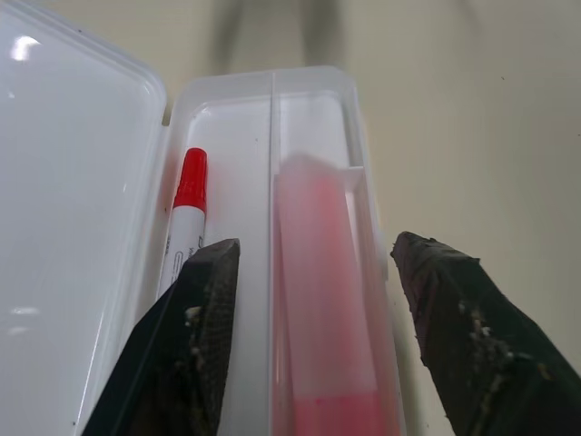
So how far is the pink highlighter @ <322, 301> from the spot at <425, 202> in millimeters? No need to be exact. around 60 mm
Check if the spot at <131, 196> is closer to camera than the pink highlighter @ <322, 301>. no
need distance the spot at <292, 373> to the spot at <182, 251>
I need it in millimeters. No need to be exact. around 58 mm
